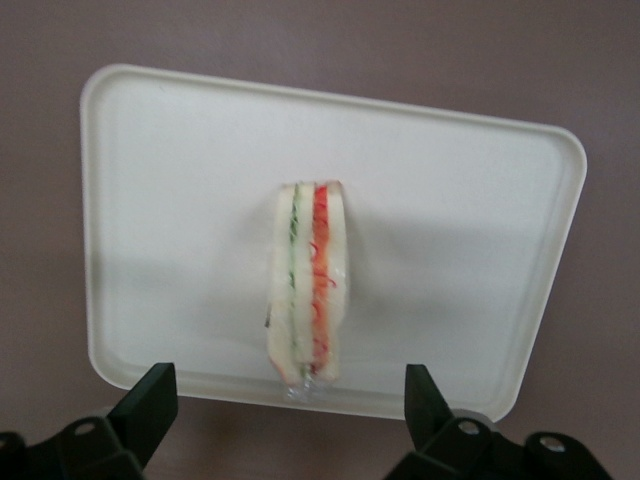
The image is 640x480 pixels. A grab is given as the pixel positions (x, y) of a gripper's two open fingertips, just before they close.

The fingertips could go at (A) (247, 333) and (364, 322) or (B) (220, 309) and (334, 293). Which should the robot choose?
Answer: A

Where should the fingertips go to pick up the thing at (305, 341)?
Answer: [[258, 324], [351, 327]]

